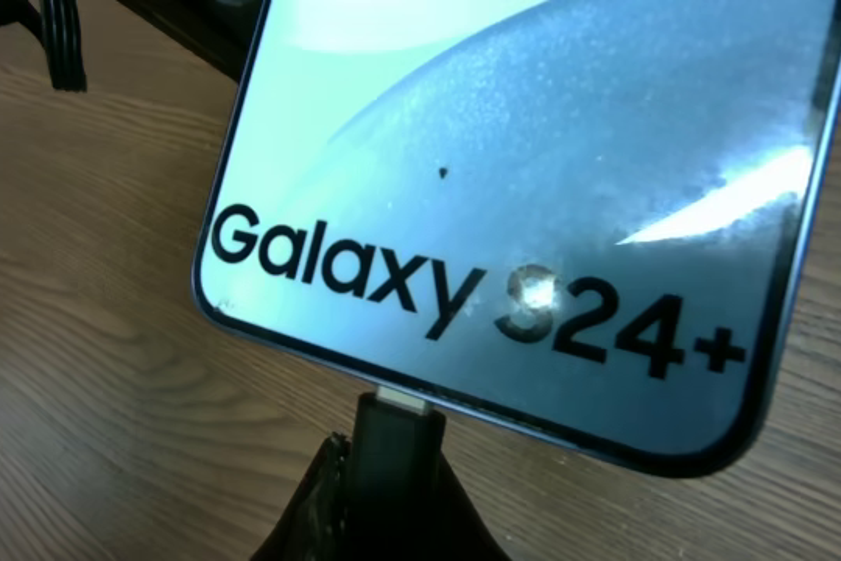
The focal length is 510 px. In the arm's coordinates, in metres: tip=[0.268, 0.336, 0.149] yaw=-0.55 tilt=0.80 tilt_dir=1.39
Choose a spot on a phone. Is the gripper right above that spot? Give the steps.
Phone: pixel (511, 215)
Where the gripper would land: (515, 447)
Gap right in the picture ≈ 0.029 m
Gap up in the picture ≈ 0.031 m
Picture right, in the arm's axes = (cos(yaw), sin(yaw)) = (cos(-0.55), sin(-0.55)) = (0.853, -0.523)
Picture up, in the arm's axes = (-sin(yaw), cos(yaw)) = (0.523, 0.853)
Move = gap right × picture right + gap up × picture up = 0.029 × (0.853, -0.523) + 0.031 × (0.523, 0.853) = (0.041, 0.011) m
Target = tip + move = (0.268, 0.336) + (0.041, 0.011) = (0.309, 0.347) m
Length of the move = √(0.041² + 0.011²) = 0.042 m
Lined up (within 0.02 m)? 0.042 ≥ 0.02, so no
